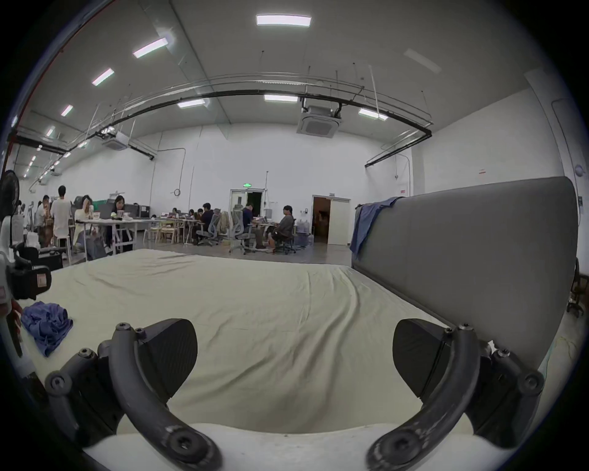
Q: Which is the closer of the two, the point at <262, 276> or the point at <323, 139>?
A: The point at <262, 276>.
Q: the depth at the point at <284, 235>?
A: 4.55m.
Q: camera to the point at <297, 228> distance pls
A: 6.81m.
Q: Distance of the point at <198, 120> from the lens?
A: 6.19m.
